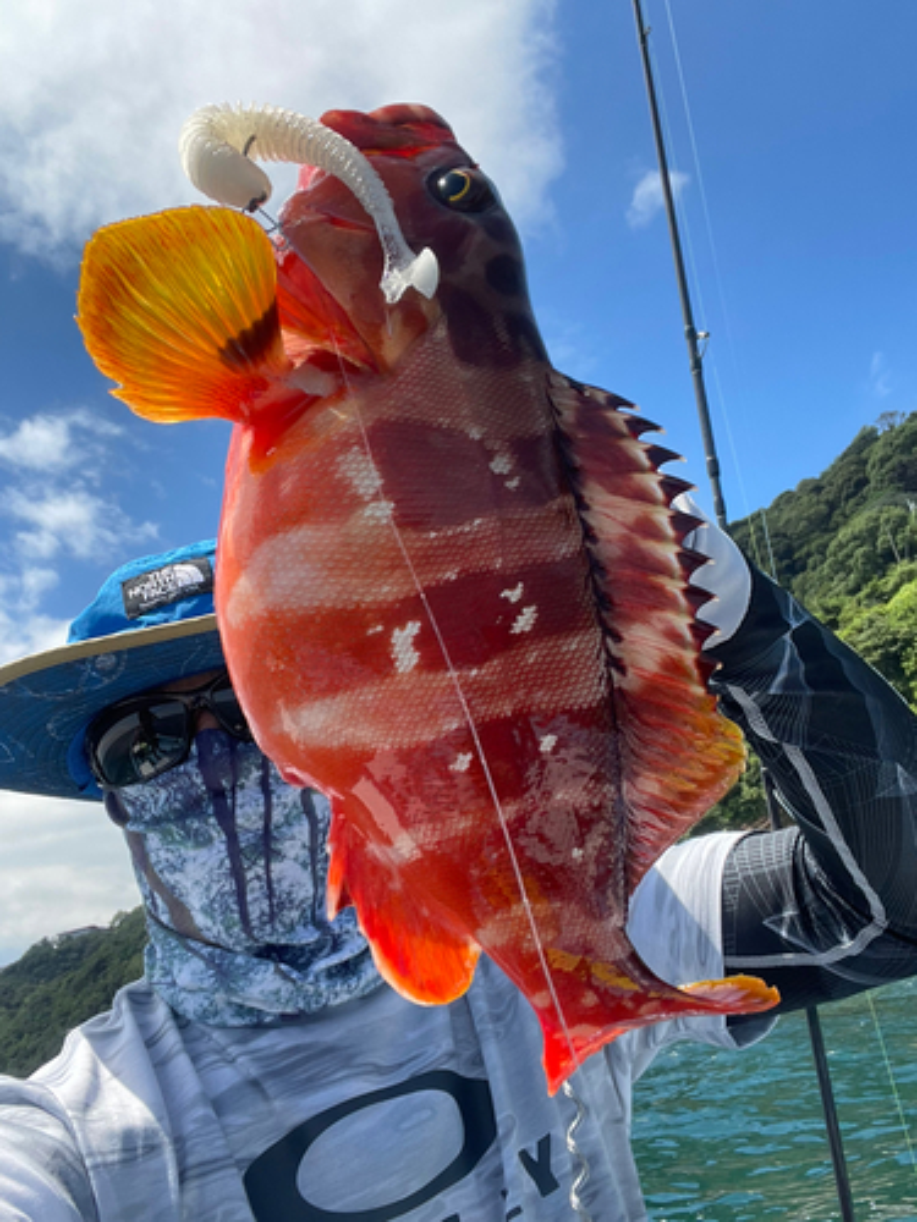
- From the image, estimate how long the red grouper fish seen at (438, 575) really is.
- 40.2 centimetres.
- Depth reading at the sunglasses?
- 75.6 centimetres.
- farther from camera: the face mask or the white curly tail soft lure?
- The face mask.
